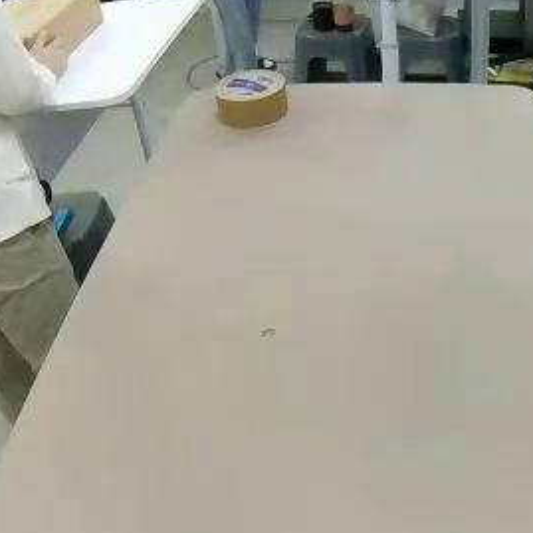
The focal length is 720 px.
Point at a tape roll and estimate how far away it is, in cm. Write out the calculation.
Pixel: (252, 94)
Opposite edges: (216, 103), (286, 94)
Size in pixels = √((286 - 216)² + (103 - 94)²) = 71 px
Actual size ≈ 10.9 cm
Distance from the camera = focal length · actual size / size in pixels = 720 · 10.9 / 71 = 110.5 cm
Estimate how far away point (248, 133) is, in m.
1.047
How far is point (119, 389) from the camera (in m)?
0.715
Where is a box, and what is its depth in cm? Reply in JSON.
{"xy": [68, 12], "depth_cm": 136.3}
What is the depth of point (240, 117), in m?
1.048
